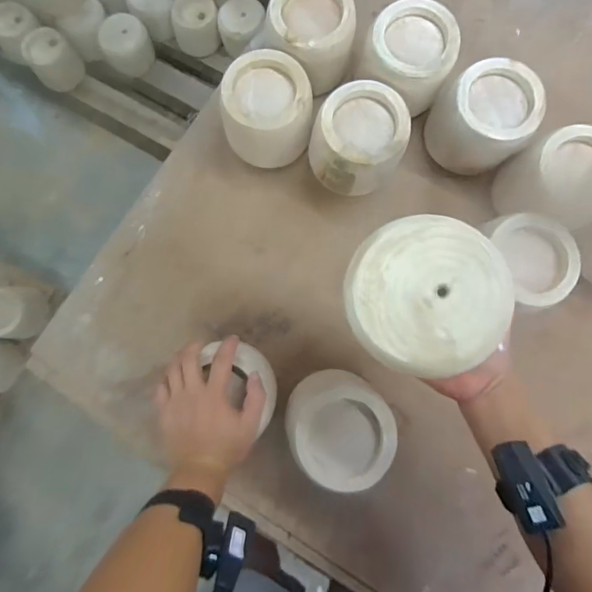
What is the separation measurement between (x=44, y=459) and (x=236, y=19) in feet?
4.299

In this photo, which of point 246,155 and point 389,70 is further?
point 246,155

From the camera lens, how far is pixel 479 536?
0.664m

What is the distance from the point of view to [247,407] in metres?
0.529

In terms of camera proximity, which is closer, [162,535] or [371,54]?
[162,535]

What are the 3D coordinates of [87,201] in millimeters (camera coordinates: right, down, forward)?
(-648, -301, 1342)

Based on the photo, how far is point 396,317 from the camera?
15.00 inches

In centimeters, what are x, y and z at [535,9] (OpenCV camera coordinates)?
(39.4, -47.6, 70.4)

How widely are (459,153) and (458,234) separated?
332mm

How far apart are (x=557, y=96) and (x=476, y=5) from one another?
0.684 feet

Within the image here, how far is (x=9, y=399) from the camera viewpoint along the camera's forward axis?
1.194 m

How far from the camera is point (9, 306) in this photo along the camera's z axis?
109.0 cm

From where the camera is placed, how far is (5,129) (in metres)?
1.320

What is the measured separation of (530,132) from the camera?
58.1 centimetres

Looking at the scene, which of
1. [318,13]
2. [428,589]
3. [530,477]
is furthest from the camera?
[428,589]

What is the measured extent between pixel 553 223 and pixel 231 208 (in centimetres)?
44.3

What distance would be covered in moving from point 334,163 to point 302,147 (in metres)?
0.096

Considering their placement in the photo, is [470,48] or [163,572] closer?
[163,572]

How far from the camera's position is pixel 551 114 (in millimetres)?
695

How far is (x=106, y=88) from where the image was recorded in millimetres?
1201

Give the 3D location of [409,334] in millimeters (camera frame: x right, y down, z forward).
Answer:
(93, 29, 378)

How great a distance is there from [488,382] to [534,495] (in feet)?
0.355

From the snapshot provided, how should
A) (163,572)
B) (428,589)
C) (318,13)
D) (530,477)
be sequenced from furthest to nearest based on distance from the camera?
(428,589)
(318,13)
(530,477)
(163,572)
